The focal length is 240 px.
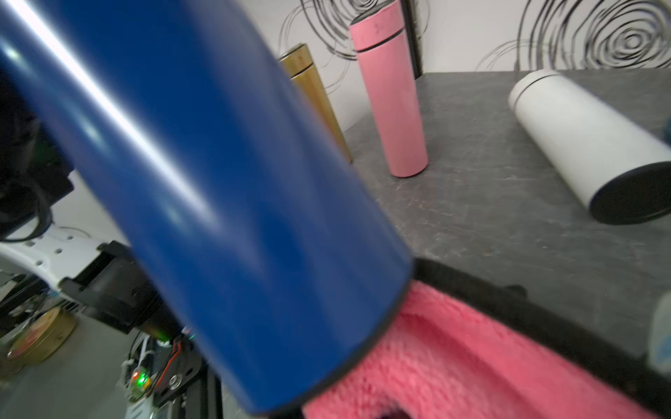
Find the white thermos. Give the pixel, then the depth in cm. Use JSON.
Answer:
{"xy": [581, 134], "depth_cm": 23.6}

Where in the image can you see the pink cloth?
(454, 355)

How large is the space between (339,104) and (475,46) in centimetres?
35.1

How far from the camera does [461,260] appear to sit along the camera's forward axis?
0.852 feet

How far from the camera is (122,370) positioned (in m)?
0.358

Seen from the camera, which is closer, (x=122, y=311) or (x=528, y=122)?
(x=122, y=311)

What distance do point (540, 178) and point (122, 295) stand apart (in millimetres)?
525

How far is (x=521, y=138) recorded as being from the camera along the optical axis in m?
0.345

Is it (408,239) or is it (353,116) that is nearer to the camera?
(408,239)

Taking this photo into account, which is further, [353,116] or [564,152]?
[353,116]

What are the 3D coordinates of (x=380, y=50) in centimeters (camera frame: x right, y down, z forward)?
(6.4, -17.9, 28.4)

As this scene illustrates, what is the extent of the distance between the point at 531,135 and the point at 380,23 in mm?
240

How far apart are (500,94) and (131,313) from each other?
674 millimetres

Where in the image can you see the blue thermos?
(203, 181)

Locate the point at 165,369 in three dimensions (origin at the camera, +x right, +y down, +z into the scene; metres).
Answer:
(-0.217, 0.200, 0.310)

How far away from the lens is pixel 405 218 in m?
0.334

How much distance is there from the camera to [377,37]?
27.7 cm

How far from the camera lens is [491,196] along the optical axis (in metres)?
0.299

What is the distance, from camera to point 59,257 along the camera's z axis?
265 mm

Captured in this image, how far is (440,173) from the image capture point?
367 millimetres
